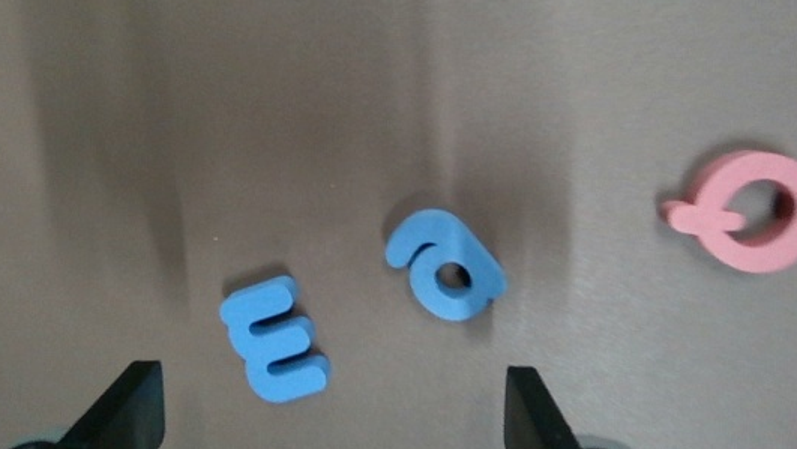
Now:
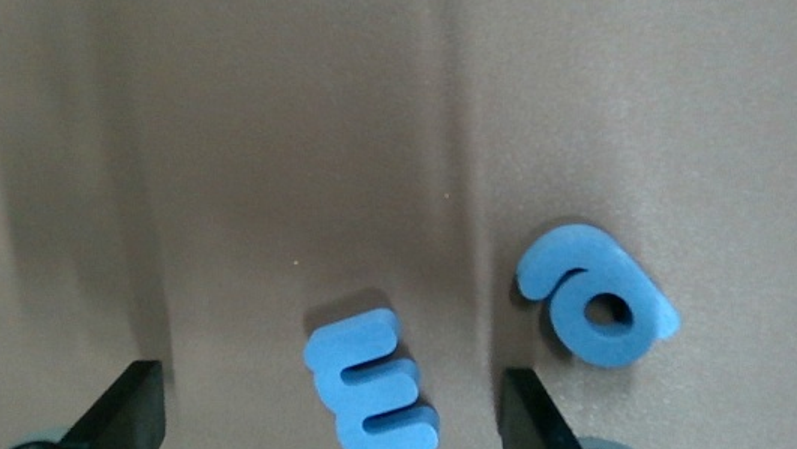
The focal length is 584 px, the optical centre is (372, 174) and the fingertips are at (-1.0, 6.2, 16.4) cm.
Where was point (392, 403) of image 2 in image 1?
[289, 351]
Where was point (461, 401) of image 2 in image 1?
[347, 350]
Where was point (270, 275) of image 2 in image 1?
[197, 248]
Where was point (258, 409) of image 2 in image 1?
[186, 357]
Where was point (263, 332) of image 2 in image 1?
[190, 295]
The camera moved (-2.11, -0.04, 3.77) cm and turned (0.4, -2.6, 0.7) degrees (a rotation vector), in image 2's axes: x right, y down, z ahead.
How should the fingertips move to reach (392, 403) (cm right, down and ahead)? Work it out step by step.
Same point in image 1: (289, 351)
Lens distortion: small
Corrected for the turn = (289, 351) rotated by (-0.4, 2.6, -0.7) degrees = (318, 355)
Shift in x = 318 - 392 = -74 px
Pixels from centre = 318 - 372 = -54 px
Depth = (focal length · move right - pixels from centre · move ahead) / shift = (584 · (-2.11) - (-54) · 3.77) / (-74) = (-1232.24 - (-203.58)) / (-74) = -1028.66 / (-74) = 13.9 cm
Right of the camera = (x - centre x) · depth / focal length = (392 - 372) · 13.9 / 584 = 0.5 cm
Down from the camera = (y - centre y) · depth / focal length = (403 - 174) · 13.9 / 584 = 5.5 cm
Offset = (right, down, depth) - fingertips = (0.5, 5.5, 13.9) - (-1.0, 6.2, 16.4) = (1.5, -0.7, -2.5) cm
If I closed now, would that point be between the fingertips? yes
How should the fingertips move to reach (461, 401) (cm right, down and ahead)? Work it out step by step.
Same point in image 1: (347, 350)
Lens distortion: small
Corrected for the turn = (347, 350) rotated by (-0.4, 2.6, -0.7) degrees = (376, 354)
Shift in x = 376 - 461 = -85 px
Pixels from centre = 376 - 372 = 4 px
Depth = (focal length · move right - pixels from centre · move ahead) / shift = (584 · (-2.11) - 4 · 3.77) / (-85) = (-1232.24 - 15.08) / (-85) = -1247.32 / (-85) = 14.7 cm
Right of the camera = (x - centre x) · depth / focal length = (461 - 372) · 14.7 / 584 = 2.2 cm
Down from the camera = (y - centre y) · depth / focal length = (401 - 174) · 14.7 / 584 = 5.7 cm
Offset = (right, down, depth) - fingertips = (2.2, 5.7, 14.7) - (-1.0, 6.2, 16.4) = (3.2, -0.5, -1.7) cm
If I closed now, would that point be between the fingertips? maybe
